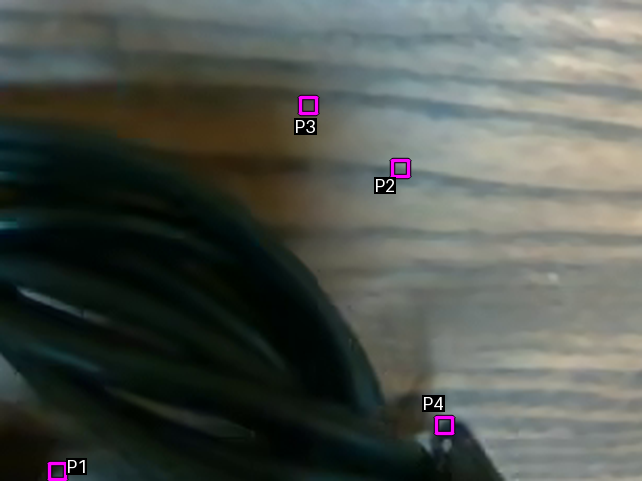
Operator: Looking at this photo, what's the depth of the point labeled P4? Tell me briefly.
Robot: Depth: 10.5cm.
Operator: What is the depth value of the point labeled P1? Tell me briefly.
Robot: That's 9.6cm.
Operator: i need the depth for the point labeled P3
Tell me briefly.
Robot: Around 9.1cm.
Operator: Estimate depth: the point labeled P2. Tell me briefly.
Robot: Approximately 9.5cm.
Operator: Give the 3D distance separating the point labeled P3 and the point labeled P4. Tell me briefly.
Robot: Somewhere around 5.3cm.
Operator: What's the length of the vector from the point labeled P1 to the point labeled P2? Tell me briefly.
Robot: Just about 6.2cm.
